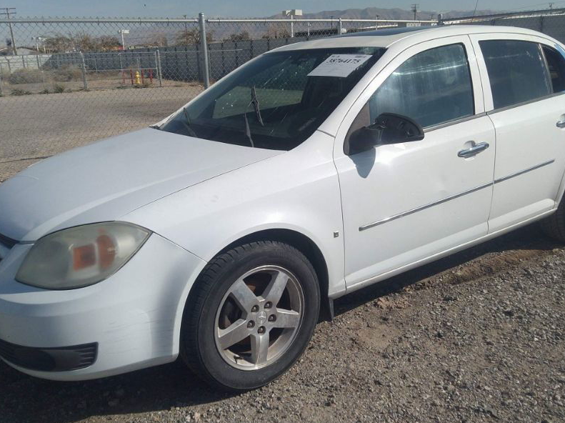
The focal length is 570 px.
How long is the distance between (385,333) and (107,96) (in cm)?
2165

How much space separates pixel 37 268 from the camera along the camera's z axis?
2531 millimetres

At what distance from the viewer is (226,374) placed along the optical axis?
282 cm

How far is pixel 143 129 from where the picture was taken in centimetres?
417

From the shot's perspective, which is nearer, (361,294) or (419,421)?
(419,421)

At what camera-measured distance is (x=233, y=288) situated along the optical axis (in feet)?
9.04

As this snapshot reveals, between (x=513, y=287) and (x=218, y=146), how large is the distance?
7.47ft

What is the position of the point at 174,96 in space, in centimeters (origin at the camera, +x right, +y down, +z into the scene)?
(-406, -434, 2148)

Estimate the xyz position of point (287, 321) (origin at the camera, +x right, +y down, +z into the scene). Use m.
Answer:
(0.03, 0.57, 3.00)

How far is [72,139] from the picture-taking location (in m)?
11.2

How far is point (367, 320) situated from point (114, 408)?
5.29ft

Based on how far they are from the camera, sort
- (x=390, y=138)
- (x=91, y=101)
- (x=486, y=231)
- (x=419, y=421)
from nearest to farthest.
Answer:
(x=419, y=421) → (x=390, y=138) → (x=486, y=231) → (x=91, y=101)

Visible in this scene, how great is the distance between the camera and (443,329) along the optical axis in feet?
11.5

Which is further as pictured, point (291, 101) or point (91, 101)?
point (91, 101)

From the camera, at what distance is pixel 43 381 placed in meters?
3.11

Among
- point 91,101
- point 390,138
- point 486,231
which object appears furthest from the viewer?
point 91,101

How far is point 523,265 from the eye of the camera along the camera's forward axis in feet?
14.3

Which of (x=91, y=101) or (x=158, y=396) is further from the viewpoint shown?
(x=91, y=101)

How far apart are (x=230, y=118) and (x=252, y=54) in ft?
57.1

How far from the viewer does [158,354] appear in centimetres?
263

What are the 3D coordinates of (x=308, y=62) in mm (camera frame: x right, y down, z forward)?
(178, -1006, 3855)

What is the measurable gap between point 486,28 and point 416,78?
0.91 m

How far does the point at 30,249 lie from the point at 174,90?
22259 millimetres
